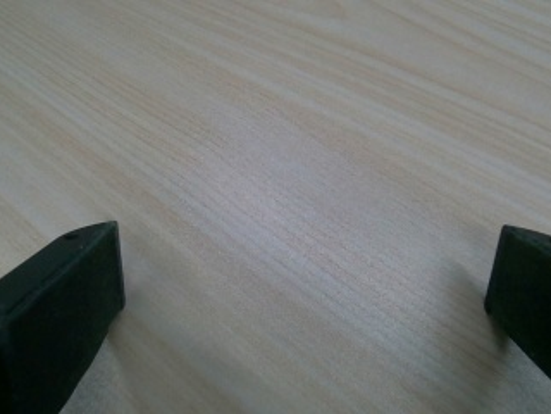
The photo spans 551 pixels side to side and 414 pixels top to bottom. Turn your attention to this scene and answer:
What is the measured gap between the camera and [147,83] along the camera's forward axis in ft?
0.43

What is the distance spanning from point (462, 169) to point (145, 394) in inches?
4.40

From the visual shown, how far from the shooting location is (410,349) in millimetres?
97

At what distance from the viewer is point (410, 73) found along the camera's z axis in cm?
13.6

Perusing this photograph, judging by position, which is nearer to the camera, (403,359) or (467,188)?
(403,359)

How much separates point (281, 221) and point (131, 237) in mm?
44

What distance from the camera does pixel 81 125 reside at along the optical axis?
125mm

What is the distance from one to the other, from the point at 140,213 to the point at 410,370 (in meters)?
0.09

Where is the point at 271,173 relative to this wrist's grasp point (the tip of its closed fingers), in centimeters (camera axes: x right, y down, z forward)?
(-0.7, -1.7, 0.5)

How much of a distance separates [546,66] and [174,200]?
0.14 metres

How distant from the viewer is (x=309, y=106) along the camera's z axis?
12.9 cm

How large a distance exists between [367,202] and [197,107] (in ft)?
0.21

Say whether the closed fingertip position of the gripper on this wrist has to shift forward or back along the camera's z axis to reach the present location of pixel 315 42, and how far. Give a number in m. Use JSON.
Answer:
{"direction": "forward", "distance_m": 0.030}

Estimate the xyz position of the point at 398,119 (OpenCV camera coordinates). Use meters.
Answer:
(0.042, -0.029, 0.128)

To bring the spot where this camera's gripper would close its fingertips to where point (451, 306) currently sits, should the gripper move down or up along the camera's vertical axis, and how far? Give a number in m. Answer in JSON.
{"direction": "down", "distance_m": 0.020}

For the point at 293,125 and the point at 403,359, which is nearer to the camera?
the point at 403,359

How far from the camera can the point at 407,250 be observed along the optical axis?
108 mm

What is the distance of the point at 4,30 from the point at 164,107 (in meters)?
0.08

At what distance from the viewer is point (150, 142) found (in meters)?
0.12

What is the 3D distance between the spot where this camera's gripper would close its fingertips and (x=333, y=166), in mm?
24

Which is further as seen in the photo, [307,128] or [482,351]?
[307,128]

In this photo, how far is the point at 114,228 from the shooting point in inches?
3.20

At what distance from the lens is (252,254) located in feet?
0.35

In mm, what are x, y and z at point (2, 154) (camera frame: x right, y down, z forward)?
(-89, -17, 119)

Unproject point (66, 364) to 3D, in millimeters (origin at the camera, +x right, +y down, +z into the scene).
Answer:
(-36, 27, 64)
